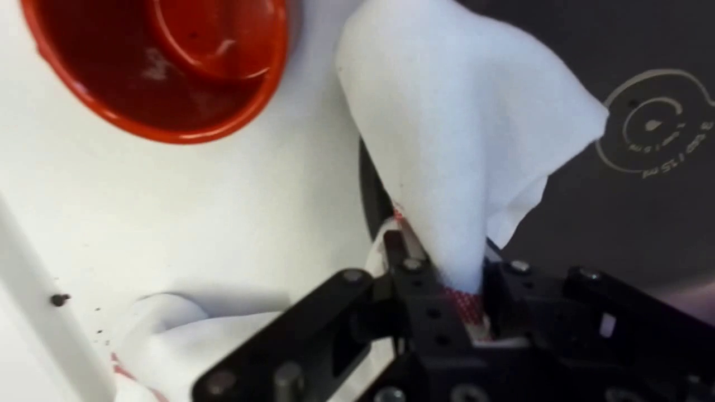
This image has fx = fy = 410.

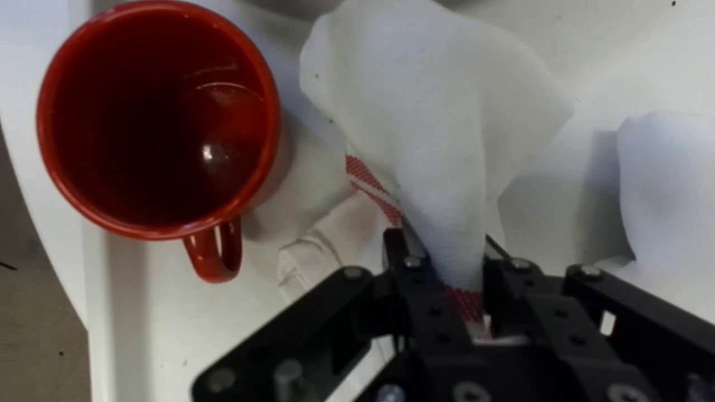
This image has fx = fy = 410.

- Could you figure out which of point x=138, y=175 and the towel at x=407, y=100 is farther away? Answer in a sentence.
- Of point x=138, y=175 and the towel at x=407, y=100, the one sitting further away is point x=138, y=175.
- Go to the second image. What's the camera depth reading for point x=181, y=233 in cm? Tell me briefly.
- The depth of point x=181, y=233 is 15.7 cm.
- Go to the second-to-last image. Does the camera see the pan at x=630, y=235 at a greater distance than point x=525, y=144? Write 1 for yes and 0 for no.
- 1
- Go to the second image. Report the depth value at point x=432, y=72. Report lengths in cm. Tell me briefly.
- By my estimate, point x=432, y=72 is 12.8 cm from the camera.
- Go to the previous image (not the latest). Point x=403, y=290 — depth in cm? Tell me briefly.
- The z-distance from the camera to point x=403, y=290 is 11.3 cm.
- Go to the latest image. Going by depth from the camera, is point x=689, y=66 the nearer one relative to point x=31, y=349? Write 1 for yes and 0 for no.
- 1
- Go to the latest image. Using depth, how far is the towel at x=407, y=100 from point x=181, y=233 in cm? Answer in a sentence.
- The vector from the towel at x=407, y=100 to point x=181, y=233 has a length of 9.8 cm.
